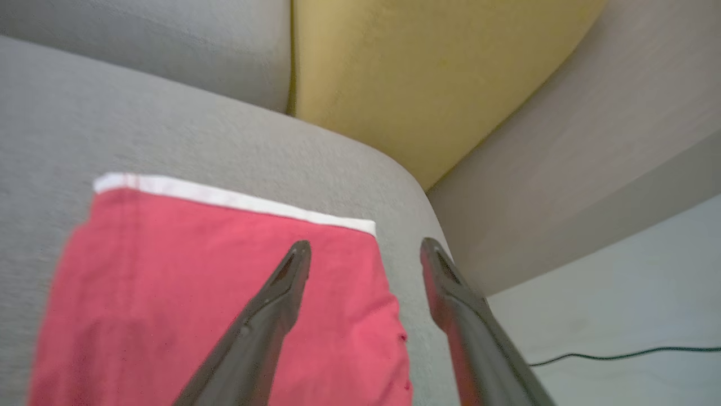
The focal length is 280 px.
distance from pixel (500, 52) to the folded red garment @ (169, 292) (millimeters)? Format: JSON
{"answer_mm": 426}
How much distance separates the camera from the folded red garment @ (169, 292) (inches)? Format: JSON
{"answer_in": 5.4}
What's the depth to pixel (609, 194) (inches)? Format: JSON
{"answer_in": 13.7}
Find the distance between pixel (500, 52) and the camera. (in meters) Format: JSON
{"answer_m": 0.344}
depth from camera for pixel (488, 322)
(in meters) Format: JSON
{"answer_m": 0.069}
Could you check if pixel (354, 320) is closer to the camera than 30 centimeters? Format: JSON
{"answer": true}
